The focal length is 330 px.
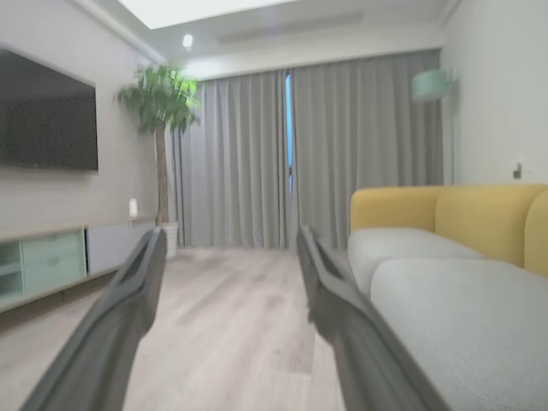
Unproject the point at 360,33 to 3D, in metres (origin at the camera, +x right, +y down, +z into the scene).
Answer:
(0.888, -1.798, 3.596)

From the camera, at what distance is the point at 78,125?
2311mm

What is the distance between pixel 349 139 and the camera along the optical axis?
3718 millimetres

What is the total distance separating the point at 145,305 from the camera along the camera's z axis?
79mm

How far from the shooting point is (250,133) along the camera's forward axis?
387.3 centimetres

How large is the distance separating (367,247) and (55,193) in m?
2.14

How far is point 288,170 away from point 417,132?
137.4cm

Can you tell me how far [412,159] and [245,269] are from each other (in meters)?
2.10

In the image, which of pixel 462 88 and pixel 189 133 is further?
pixel 189 133

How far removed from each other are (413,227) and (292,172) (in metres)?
1.50

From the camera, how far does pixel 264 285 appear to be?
7.848 ft

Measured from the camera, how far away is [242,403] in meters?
1.05

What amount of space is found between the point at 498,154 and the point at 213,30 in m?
2.76

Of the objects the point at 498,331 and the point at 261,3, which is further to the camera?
the point at 261,3

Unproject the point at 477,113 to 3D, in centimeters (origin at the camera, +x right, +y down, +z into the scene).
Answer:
(155.7, -70.9, 273.7)

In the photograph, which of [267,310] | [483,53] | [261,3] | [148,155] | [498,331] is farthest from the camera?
[148,155]

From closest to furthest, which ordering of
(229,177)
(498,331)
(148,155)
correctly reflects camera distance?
1. (498,331)
2. (148,155)
3. (229,177)

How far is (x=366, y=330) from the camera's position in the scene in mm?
72

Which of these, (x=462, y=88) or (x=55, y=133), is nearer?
(x=55, y=133)

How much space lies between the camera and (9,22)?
1.86 meters

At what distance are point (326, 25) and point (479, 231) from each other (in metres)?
2.58

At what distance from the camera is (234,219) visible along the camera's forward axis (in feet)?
12.90

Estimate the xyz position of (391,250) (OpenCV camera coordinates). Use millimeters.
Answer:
(595, 233, 1775)
